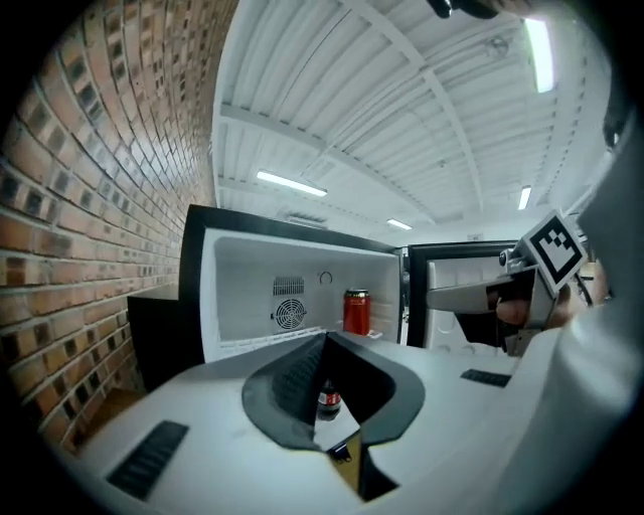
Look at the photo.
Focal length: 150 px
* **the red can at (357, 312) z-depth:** 32.8 centimeters.
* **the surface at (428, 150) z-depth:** 156.4 centimeters.
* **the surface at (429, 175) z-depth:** 207.2 centimeters.
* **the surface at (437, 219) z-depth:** 366.4 centimeters.
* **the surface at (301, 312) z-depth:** 39.1 centimeters.
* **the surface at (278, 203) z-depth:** 313.9 centimeters.
